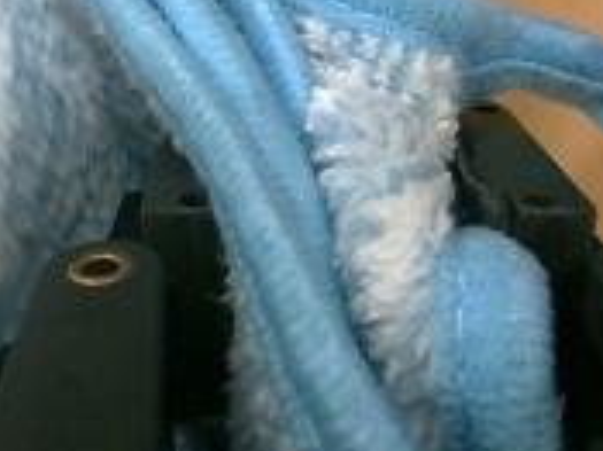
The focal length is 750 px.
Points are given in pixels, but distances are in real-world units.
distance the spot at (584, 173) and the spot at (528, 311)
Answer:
6 cm
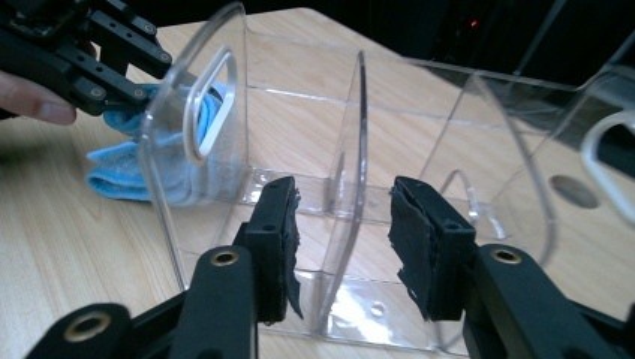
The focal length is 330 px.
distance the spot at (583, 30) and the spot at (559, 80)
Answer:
26 cm
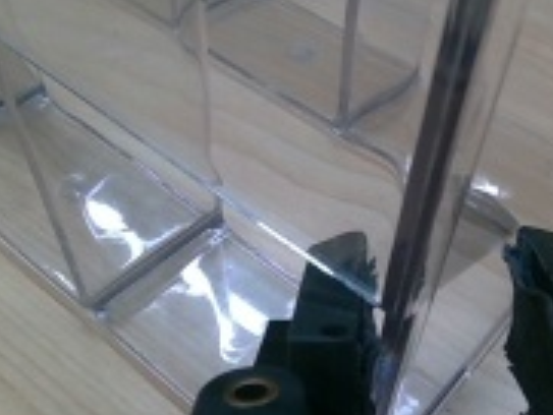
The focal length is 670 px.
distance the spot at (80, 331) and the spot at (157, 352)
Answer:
2 cm
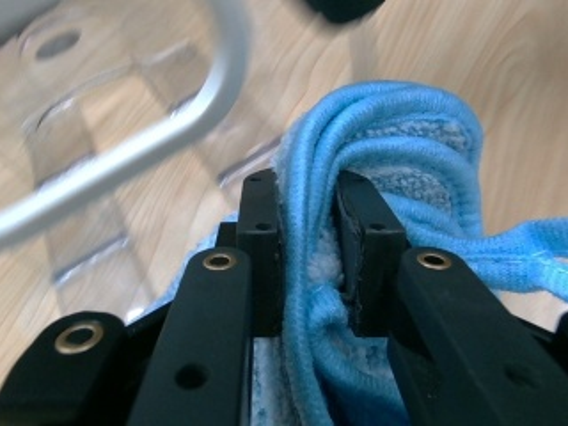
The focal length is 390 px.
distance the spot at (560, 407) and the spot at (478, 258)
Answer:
5 cm
